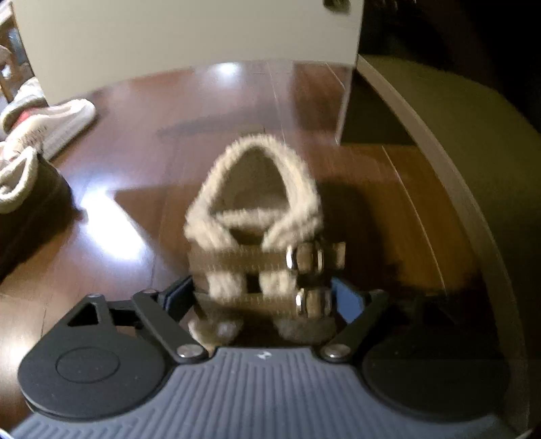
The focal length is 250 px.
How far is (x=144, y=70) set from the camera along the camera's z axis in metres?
0.22

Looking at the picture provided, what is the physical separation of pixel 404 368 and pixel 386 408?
1.3cm

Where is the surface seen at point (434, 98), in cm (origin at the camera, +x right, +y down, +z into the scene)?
(14.0, -10.2, 15.9)

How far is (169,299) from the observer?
99mm

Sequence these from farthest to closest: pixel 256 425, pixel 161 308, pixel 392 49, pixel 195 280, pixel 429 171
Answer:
pixel 429 171, pixel 392 49, pixel 195 280, pixel 161 308, pixel 256 425

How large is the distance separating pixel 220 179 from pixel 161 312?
0.12 m

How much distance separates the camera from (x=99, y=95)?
1.540 feet

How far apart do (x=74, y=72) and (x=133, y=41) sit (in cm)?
9.3

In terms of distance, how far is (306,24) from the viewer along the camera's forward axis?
0.19 metres

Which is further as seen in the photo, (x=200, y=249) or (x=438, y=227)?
(x=438, y=227)

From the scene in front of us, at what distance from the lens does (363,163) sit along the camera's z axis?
0.970 ft

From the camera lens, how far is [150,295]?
9.3cm

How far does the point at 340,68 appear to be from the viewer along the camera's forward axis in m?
0.47

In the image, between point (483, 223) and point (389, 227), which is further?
point (389, 227)

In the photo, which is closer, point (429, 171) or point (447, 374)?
point (447, 374)

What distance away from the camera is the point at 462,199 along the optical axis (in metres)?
0.11

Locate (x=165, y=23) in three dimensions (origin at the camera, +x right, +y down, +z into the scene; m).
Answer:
(-0.098, -0.192, 0.178)

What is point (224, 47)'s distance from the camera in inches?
8.21

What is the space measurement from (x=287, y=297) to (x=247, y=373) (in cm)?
7.1

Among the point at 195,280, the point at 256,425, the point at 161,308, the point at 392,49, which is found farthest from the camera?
the point at 392,49

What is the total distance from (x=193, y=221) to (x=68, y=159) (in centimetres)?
36.8

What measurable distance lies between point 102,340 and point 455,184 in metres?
0.17

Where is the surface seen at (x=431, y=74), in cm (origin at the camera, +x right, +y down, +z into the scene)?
(17.2, -15.2, 19.0)
